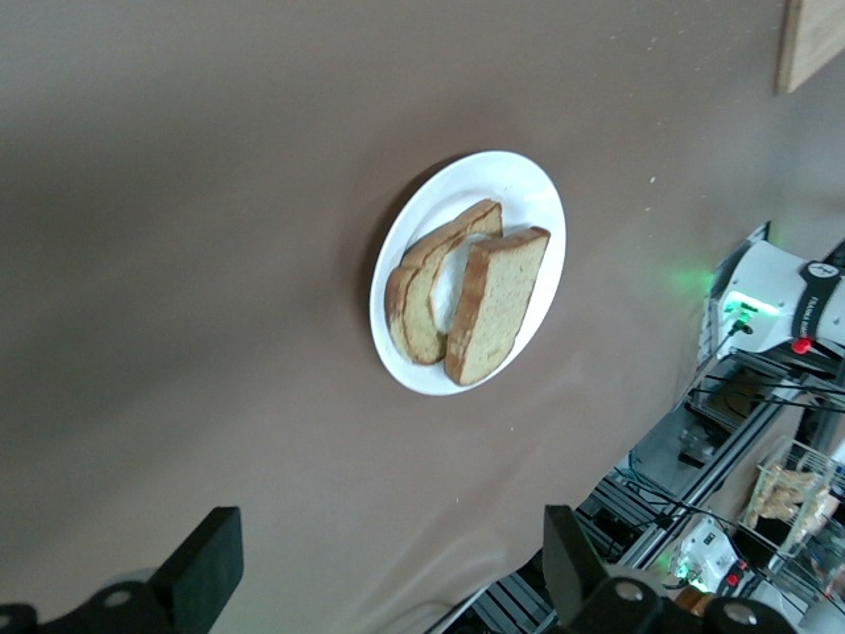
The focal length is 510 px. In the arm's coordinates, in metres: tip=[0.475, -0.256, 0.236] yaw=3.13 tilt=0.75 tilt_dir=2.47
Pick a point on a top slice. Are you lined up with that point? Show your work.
Top slice: at (495, 304)
Spot straight below the gripper: (191, 275)
Offset right in the image ≈ 0.216 m
Offset up in the image ≈ -0.067 m
Image right, in the arm's axes = (cos(yaw), sin(yaw)) = (cos(3.13), sin(3.13)) = (-1.000, 0.012)
Image up, in the arm's axes = (-sin(yaw), cos(yaw)) = (-0.012, -1.000)
Move = offset right × image right + offset up × image up = 0.216 × (-1.000, 0.012) + (-0.067) × (-0.012, -1.000) = (-0.215, 0.070) m
Target = tip + move = (0.475, -0.256) + (-0.215, 0.070) = (0.260, -0.186) m
Length of the move = √((-0.215)² + 0.070²) = 0.226 m
Lined up (within 0.02 m)? 0.226 ≥ 0.02, so no
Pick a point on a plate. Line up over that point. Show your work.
Plate: at (535, 198)
Spot straight below the gripper: (191, 275)
Offset right in the image ≈ 0.298 m
Offset up in the image ≈ -0.001 m
Image right, in the arm's axes = (cos(yaw), sin(yaw)) = (cos(3.13), sin(3.13)) = (-1.000, 0.012)
Image up, in the arm's axes = (-sin(yaw), cos(yaw)) = (-0.012, -1.000)
Move = offset right × image right + offset up × image up = 0.298 × (-1.000, 0.012) + (-0.001) × (-0.012, -1.000) = (-0.298, 0.005) m
Target = tip + move = (0.475, -0.256) + (-0.298, 0.005) = (0.177, -0.251) m
Length of the move = √((-0.298)² + 0.005²) = 0.298 m
Lined up already (within 0.02 m)? 0.298 ≥ 0.02, so no
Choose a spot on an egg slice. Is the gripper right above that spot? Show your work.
Egg slice: at (450, 285)
Spot straight below the gripper: (191, 275)
Offset right in the image ≈ 0.195 m
Offset up in the image ≈ -0.056 m
Image right, in the arm's axes = (cos(yaw), sin(yaw)) = (cos(3.13), sin(3.13)) = (-1.000, 0.012)
Image up, in the arm's axes = (-sin(yaw), cos(yaw)) = (-0.012, -1.000)
Move = offset right × image right + offset up × image up = 0.195 × (-1.000, 0.012) + (-0.056) × (-0.012, -1.000) = (-0.194, 0.058) m
Target = tip + move = (0.475, -0.256) + (-0.194, 0.058) = (0.281, -0.198) m
Length of the move = √((-0.194)² + 0.058²) = 0.202 m
Lined up (within 0.02 m)? 0.202 ≥ 0.02, so no
